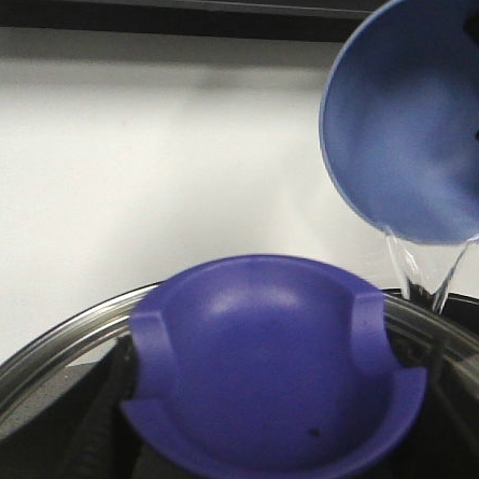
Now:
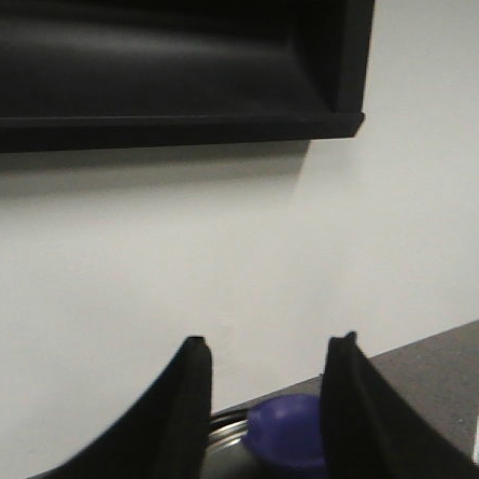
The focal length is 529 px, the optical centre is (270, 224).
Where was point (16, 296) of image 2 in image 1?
[206, 187]
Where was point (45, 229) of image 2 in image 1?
[234, 129]
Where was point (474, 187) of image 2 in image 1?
out of view
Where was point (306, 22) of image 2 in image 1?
out of view
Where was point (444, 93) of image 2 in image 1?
out of view
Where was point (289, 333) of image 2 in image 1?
[444, 261]
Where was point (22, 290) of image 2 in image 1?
[211, 182]
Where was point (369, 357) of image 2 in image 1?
out of view
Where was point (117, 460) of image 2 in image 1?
on the gripper
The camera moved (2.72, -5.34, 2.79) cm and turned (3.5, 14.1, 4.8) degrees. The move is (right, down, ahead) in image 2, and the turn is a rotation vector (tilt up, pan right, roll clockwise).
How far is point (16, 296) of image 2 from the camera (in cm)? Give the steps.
In image 1: (206, 187)
Lens distortion: small
Corrected for the turn = (206, 187) rotated by (-3.5, -14.1, -4.8) degrees = (66, 230)
Shift in y = 230 − 296 = -66 px
Pixels from centre = 230 − 224 = 6 px
Depth = (focal length × move down − pixels from centre × move ahead) / shift = (529 × (-5.34) − 6 × 2.79) / (-66) = (-2824.86 − 16.74) / (-66) = -2841.6 / (-66) = 43.1 cm
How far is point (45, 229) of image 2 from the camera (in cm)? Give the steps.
In image 1: (234, 129)
Lens distortion: small
Corrected for the turn = (234, 129) rotated by (-3.5, -14.1, -4.8) degrees = (92, 167)
Shift in y = 167 − 229 = -62 px
Pixels from centre = 167 − 224 = -57 px
Depth = (focal length × move down − pixels from centre × move ahead) / shift = (529 × (-5.34) − (-57) × 2.79) / (-62) = (-2824.86 − (-159.03)) / (-62) = -2665.83 / (-62) = 43.0 cm
